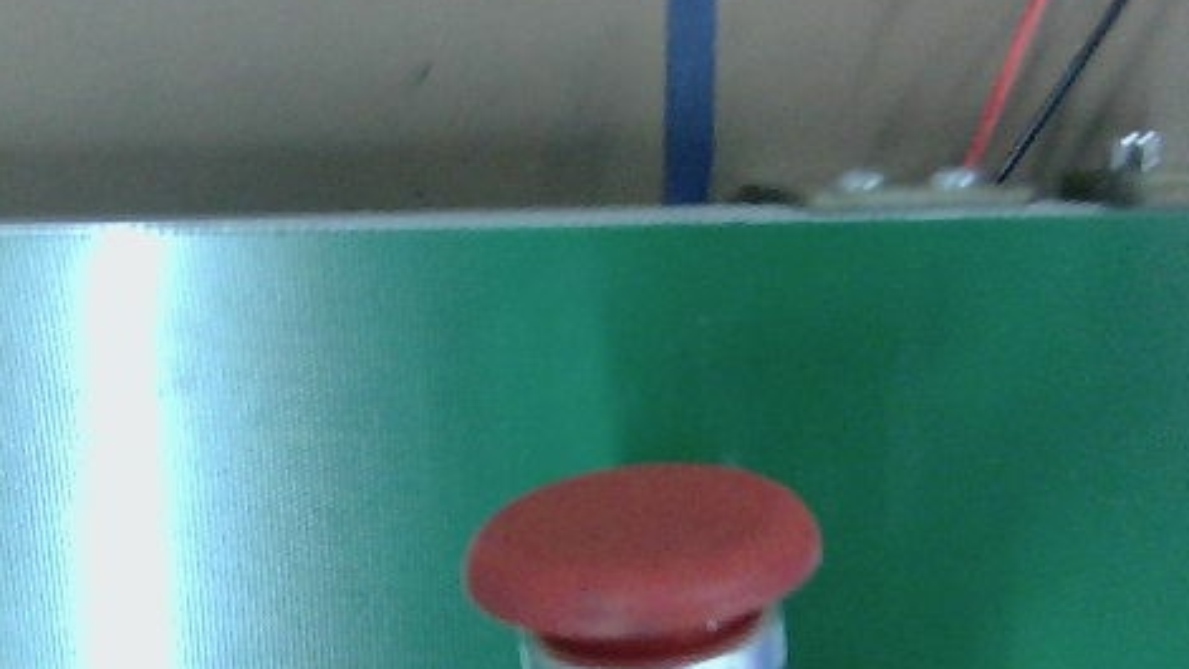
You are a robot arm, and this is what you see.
(1) Set the gripper width for the red button: how wide is it?
Solution: 41 mm
(2) What's the distance to the red button from the camera position?
Solution: 133 mm
